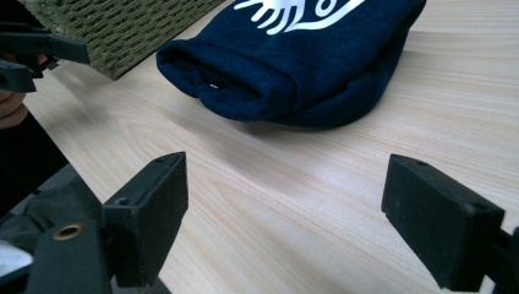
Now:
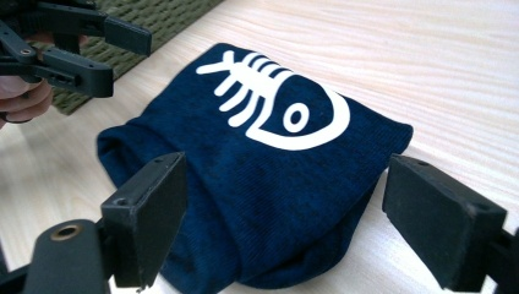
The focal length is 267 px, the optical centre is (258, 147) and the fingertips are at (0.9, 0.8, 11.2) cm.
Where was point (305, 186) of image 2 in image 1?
[341, 41]
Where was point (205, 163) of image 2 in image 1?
[252, 49]
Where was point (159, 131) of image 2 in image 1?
[210, 41]
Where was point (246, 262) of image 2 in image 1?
[300, 83]
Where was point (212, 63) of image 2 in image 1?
[246, 1]
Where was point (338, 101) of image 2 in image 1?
out of view
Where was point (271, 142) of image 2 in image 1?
[307, 27]
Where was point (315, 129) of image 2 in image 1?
[343, 3]
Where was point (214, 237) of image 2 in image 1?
[270, 72]
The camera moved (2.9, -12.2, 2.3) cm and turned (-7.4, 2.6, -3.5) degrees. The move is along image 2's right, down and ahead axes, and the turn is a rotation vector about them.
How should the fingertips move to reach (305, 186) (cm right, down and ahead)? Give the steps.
Match in image 1: (341, 41)
Lens distortion: small
Without the rotation = (341, 41) rotated by (7.4, -2.6, 3.5) degrees = (340, 6)
Parallax in y = 6 − 186 = -180 px
Pixels from centre = 6 − 147 = -141 px
Depth = (focal length × move down − pixels from centre × move ahead) / parallax = (267 × (-12.2) − (-141) × 2.3) / (-180) = (-3257.4 − (-324.3)) / (-180) = -2933.1 / (-180) = 16.3 cm
Right of the camera = (x − centre x) × depth / focal length = (305 − 258) × 16.3 / 267 = 2.9 cm
Down from the camera = (y − centre y) × depth / focal length = (186 − 147) × 16.3 / 267 = 2.4 cm
From the fingertips = (right, down, depth) − fingertips = (2.9, 2.4, 16.3) − (0.9, 0.8, 11.2) = (2.0, 1.6, 5.1) cm
Between the fingers? no
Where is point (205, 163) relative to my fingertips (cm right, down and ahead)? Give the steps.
Match in image 1: (252, 49)
Lens distortion: small
Without the rotation = (252, 49) rotated by (7.4, -2.6, 3.5) degrees = (247, 7)
Parallax in y = 7 − 163 = -156 px
Pixels from centre = 7 − 147 = -140 px
Depth = (focal length × move down − pixels from centre × move ahead) / parallax = (267 × (-12.2) − (-140) × 2.3) / (-156) = (-3257.4 − (-322)) / (-156) = -2935.4 / (-156) = 18.8 cm
Right of the camera = (x − centre x) × depth / focal length = (205 − 258) × 18.8 / 267 = -3.7 cm
Down from the camera = (y − centre y) × depth / focal length = (163 − 147) × 18.8 / 267 = 1.1 cm
From the fingertips = (right, down, depth) − fingertips = (-3.7, 1.1, 18.8) − (0.9, 0.8, 11.2) = (-4.6, 0.3, 7.6) cm
Between the fingers? no
